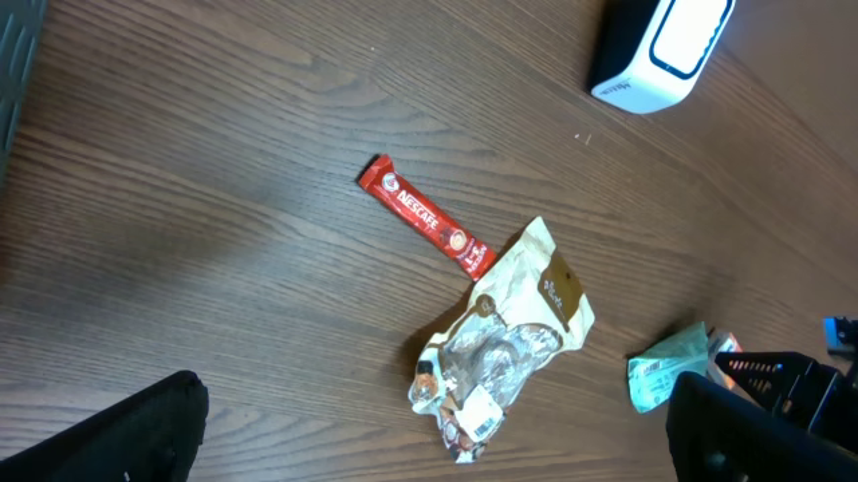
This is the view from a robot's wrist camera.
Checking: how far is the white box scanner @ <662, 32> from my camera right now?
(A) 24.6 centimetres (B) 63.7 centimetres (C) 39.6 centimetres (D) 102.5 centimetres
(C) 39.6 centimetres
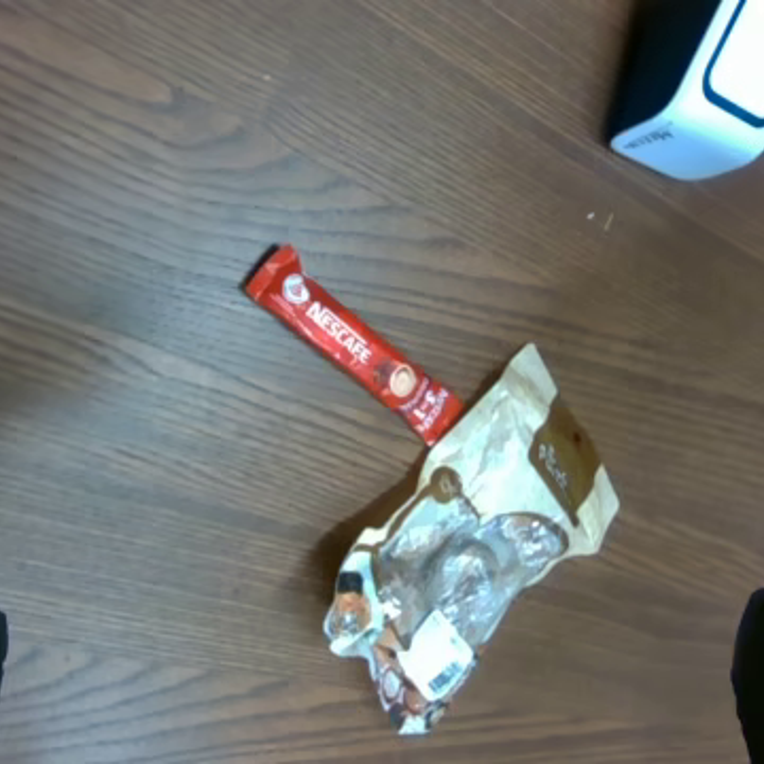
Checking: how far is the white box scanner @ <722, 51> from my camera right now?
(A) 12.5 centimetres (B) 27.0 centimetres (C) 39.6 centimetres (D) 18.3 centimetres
(C) 39.6 centimetres
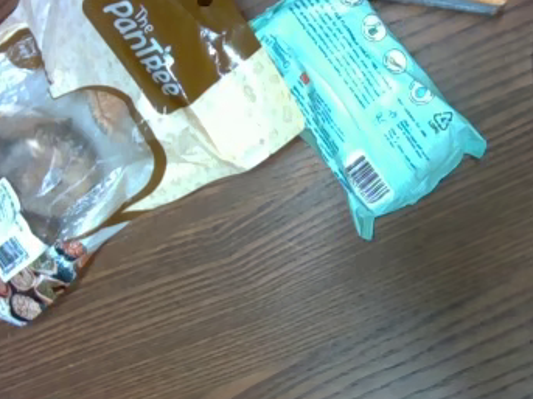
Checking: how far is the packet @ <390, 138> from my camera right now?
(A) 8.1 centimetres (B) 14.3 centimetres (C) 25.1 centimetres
(C) 25.1 centimetres
